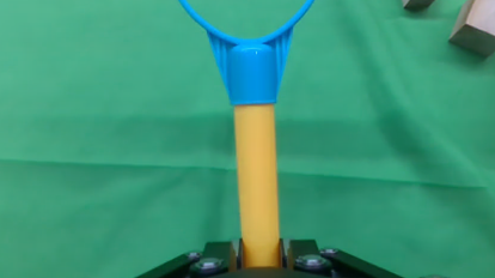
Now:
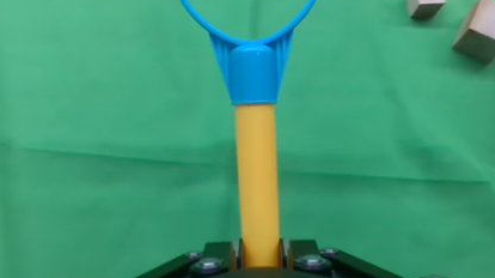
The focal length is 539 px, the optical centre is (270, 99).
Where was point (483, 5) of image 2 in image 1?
out of view
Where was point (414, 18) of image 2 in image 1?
[408, 9]
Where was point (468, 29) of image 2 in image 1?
[464, 24]
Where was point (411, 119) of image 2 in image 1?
[403, 120]
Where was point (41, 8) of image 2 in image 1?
[10, 12]
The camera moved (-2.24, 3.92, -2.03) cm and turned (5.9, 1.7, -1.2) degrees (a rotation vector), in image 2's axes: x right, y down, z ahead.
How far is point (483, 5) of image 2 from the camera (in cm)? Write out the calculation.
Match in image 1: out of view, so can't triangulate
Depth by eye ≈ 38.9 cm
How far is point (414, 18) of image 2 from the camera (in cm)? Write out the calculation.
Match in image 1: (408, 9)
Lens distortion: small
With the camera's turn undone = (408, 9) rotated by (-5.9, -1.7, 1.2) degrees = (391, 68)
Shift in y = 68 - 18 = 50 px
Pixels from centre = 68 - 99 = -31 px
Depth = (focal length · move down - pixels from centre · move ahead) / shift = (539 · 3.92 - (-31) · (-2.03)) / 50 = (2112.88 - 62.93) / 50 = 2049.95 / 50 = 41.0 cm
